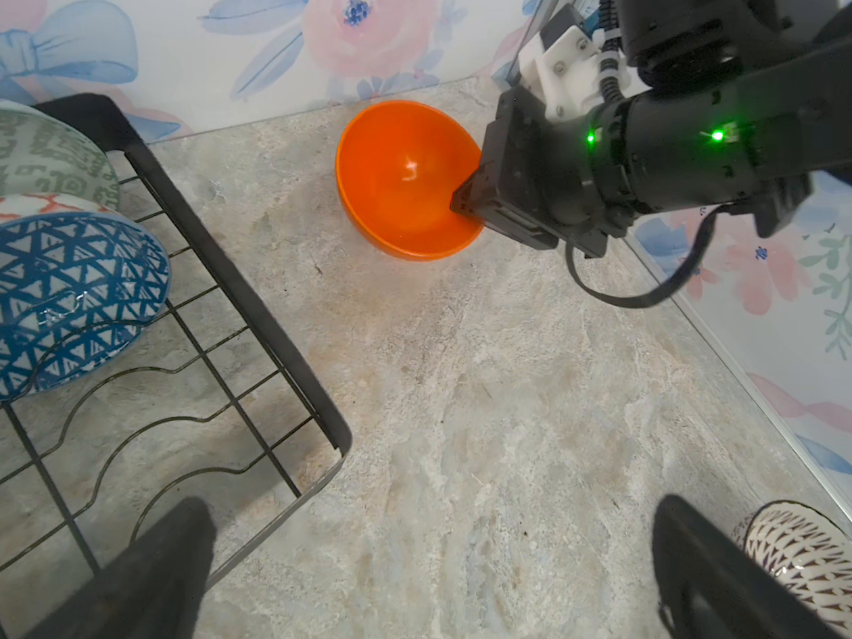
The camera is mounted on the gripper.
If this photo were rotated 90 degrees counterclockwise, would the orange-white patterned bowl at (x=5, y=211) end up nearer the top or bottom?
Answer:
bottom
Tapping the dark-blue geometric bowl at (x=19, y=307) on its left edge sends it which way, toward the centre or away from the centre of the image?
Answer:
toward the centre
